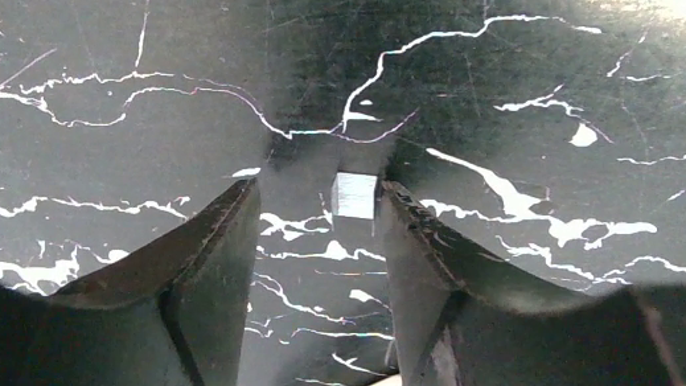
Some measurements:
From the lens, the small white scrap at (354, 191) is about 6.0 in away.
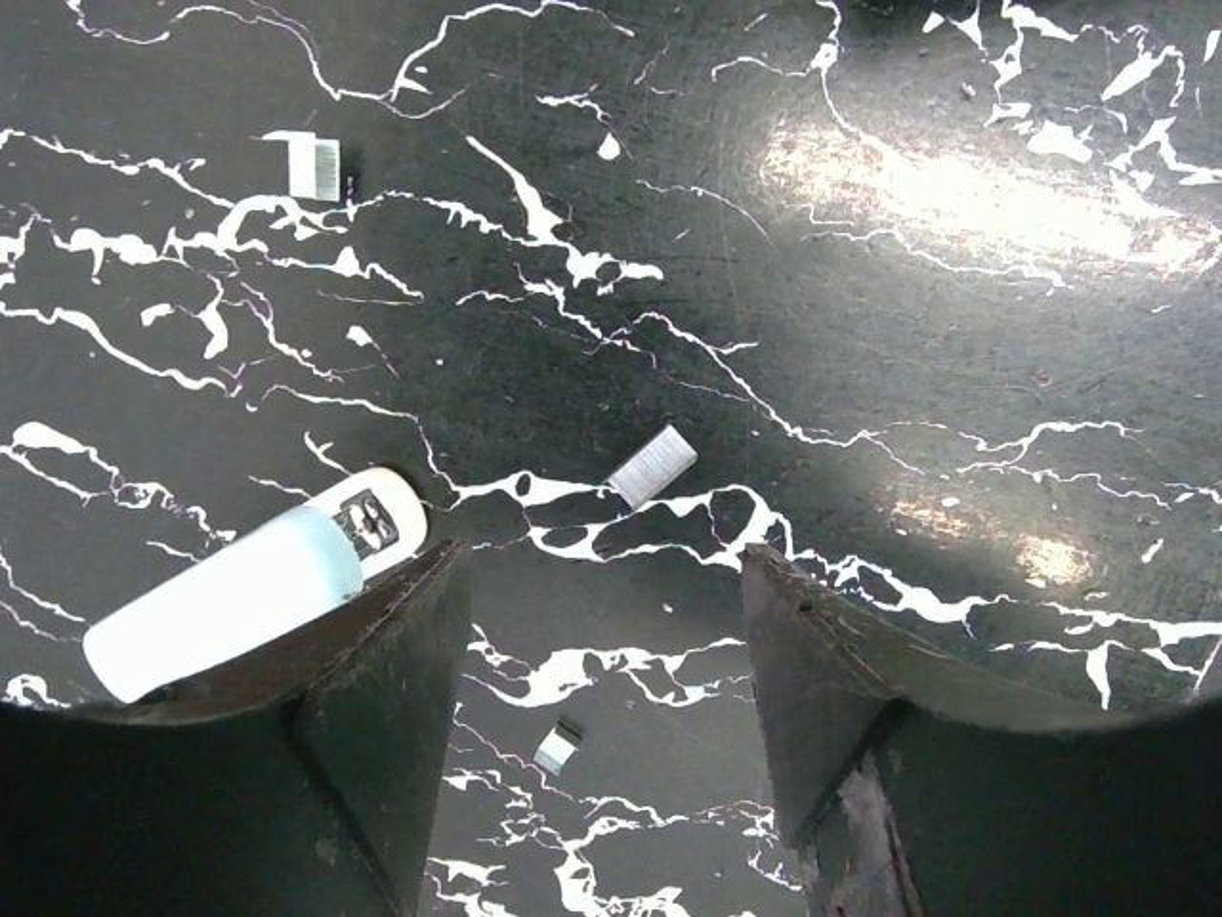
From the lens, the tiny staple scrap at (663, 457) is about 8.4 in away.
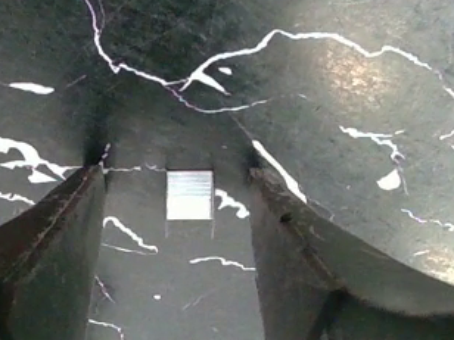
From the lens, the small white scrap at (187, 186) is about 6.0 in away.
